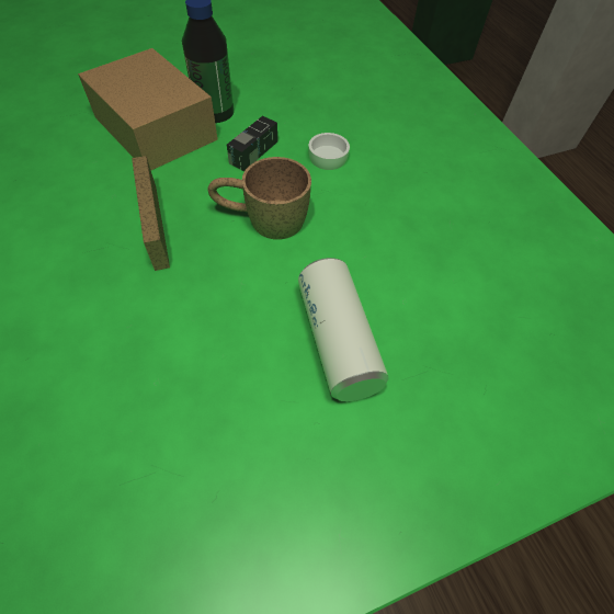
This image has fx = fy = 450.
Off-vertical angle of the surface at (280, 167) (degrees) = 1
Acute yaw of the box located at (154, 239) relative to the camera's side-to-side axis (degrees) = 73
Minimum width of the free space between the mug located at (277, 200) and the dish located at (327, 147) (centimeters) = 7.1
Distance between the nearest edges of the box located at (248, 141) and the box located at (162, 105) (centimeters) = 4.4
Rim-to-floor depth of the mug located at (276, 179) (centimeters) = 5.7
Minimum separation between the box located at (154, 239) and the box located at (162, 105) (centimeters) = 2.9
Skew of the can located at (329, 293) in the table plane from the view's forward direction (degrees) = 17
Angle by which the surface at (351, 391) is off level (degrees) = 90
